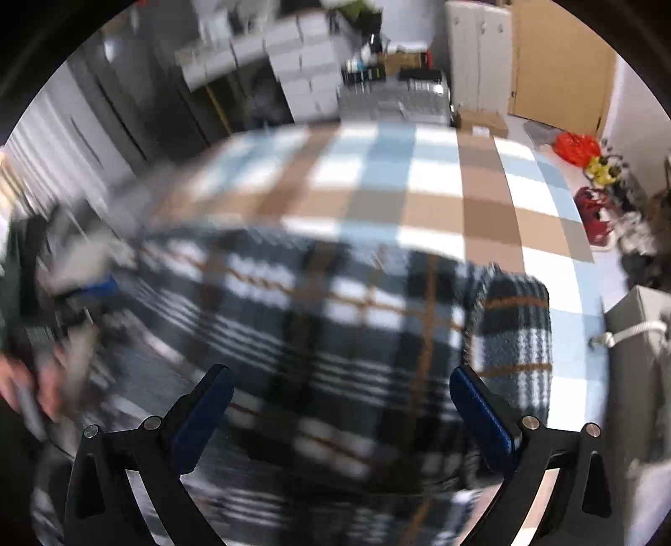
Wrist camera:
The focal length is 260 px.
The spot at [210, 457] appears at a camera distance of 14.0 cm.
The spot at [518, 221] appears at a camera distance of 21.8 cm.
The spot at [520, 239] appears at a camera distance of 20.7 cm.
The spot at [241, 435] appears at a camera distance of 14.7 cm.
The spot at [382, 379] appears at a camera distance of 14.5 cm.
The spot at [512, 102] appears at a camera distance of 100.6 cm.
